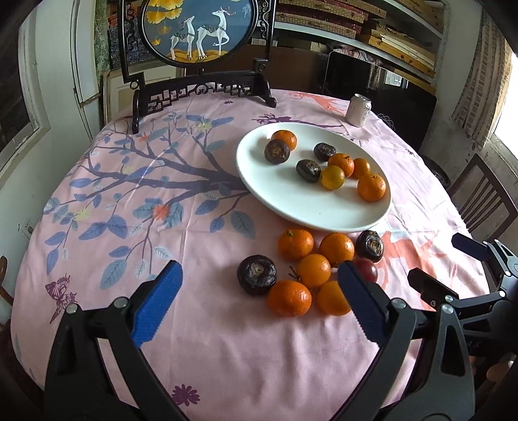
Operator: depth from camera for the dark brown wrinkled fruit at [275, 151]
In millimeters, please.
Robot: The camera is 297mm from the dark brown wrinkled fruit at [275, 151].
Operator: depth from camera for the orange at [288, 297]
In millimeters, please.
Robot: The camera is 154mm from the orange at [288, 297].
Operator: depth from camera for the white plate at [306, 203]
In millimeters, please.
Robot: The camera is 264mm from the white plate at [306, 203].
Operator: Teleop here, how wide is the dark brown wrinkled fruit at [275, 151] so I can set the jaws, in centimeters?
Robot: 3.9cm wide.
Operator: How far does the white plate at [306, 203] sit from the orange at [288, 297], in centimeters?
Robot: Somewhere around 14.1cm.
